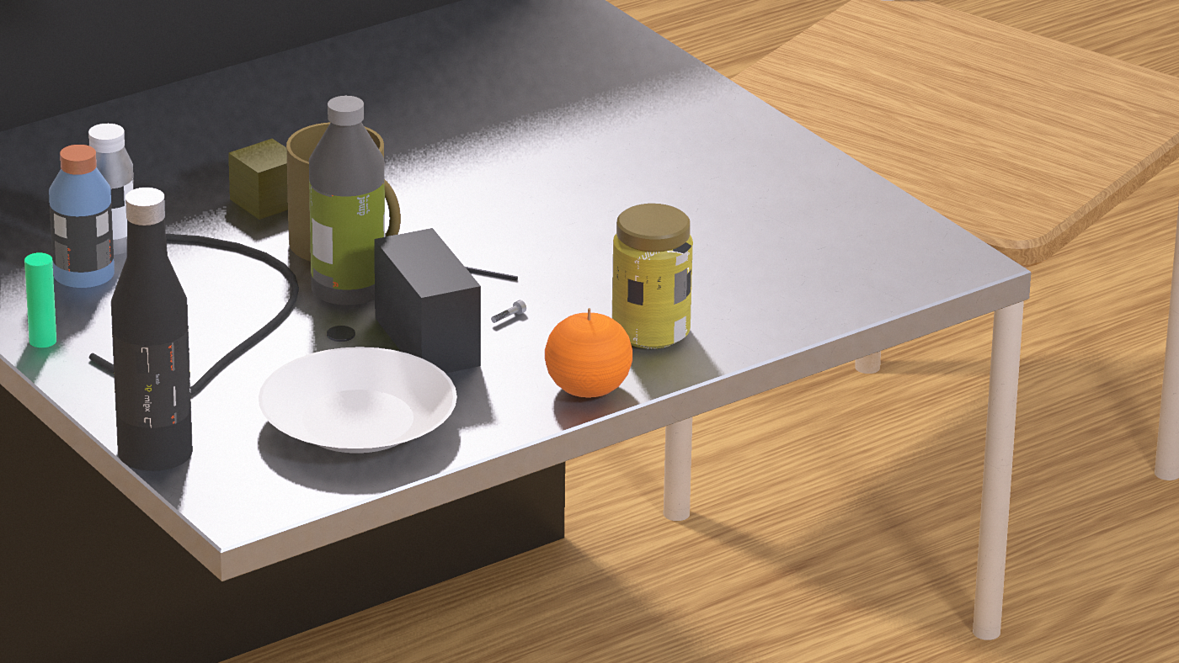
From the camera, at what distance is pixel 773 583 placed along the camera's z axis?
4.657 meters

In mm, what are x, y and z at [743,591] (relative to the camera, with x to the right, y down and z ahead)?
(158, 267, 4644)

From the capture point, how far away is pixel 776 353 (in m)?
3.758

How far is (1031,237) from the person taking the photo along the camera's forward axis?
4350 millimetres

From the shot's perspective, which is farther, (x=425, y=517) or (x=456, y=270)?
(x=425, y=517)

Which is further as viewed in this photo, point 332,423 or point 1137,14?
point 1137,14

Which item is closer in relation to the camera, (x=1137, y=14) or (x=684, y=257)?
(x=684, y=257)

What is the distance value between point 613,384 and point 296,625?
97.5cm

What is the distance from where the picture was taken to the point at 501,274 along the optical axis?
3.862 meters

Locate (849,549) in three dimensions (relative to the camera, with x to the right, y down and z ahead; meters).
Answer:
(0.271, 0.228, 4.714)

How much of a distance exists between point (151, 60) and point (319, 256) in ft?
1.404

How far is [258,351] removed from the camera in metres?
3.751

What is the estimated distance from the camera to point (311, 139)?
390.1cm

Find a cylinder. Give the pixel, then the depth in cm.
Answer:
(40, 299), 372.7 cm

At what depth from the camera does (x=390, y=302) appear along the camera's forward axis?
12.320 ft

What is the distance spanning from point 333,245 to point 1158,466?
135.2cm

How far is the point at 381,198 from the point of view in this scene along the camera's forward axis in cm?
379.3

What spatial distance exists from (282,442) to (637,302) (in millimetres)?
327
